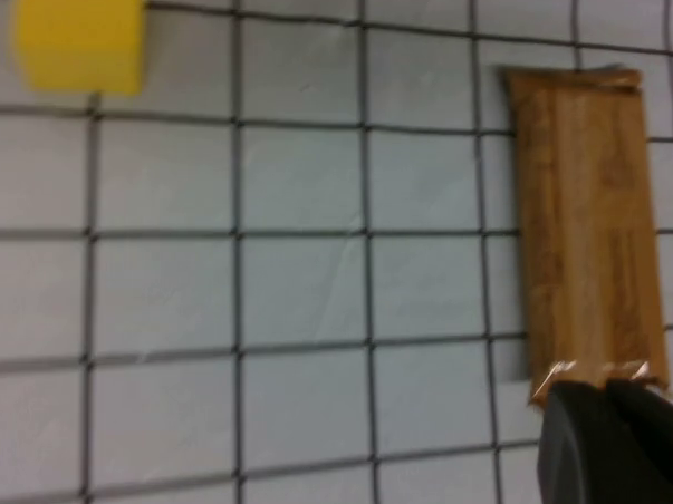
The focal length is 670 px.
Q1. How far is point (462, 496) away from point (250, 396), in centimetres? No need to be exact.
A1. 9 centimetres

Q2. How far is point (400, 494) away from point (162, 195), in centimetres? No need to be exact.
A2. 14 centimetres

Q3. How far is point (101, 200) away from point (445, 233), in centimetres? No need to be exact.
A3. 13 centimetres

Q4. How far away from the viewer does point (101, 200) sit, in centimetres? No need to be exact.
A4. 24 centimetres

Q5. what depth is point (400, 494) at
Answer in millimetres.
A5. 252 millimetres

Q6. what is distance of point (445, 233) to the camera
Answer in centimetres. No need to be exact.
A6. 27 centimetres

